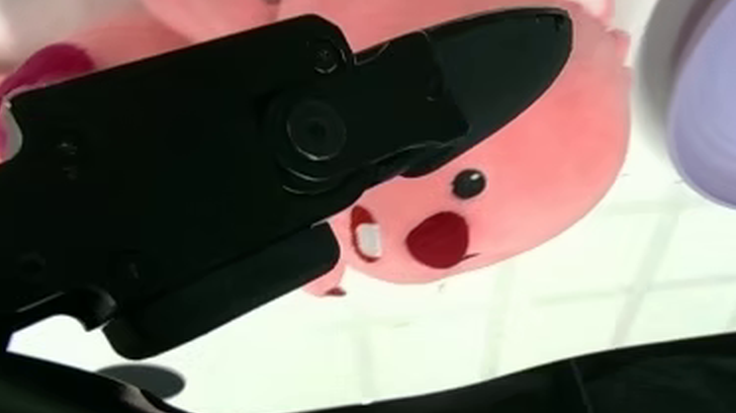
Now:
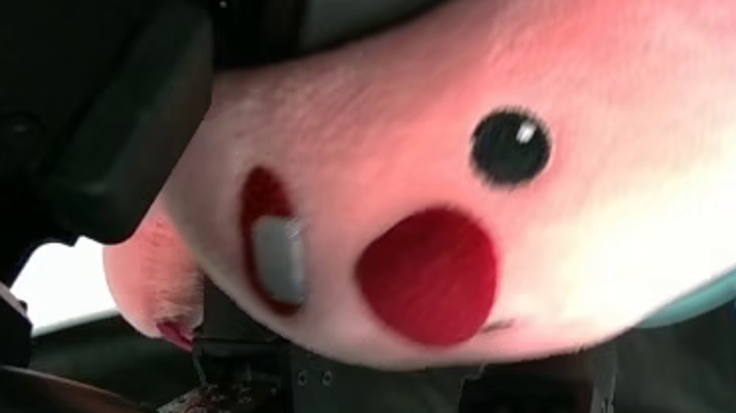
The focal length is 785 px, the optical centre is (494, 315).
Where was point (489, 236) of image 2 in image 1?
moved
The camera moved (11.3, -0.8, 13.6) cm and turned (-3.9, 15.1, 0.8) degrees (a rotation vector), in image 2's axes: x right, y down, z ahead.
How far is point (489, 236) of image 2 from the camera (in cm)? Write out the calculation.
Same point in image 1: it moved, so can't triangulate
Estimated depth ≈ 8.4 cm
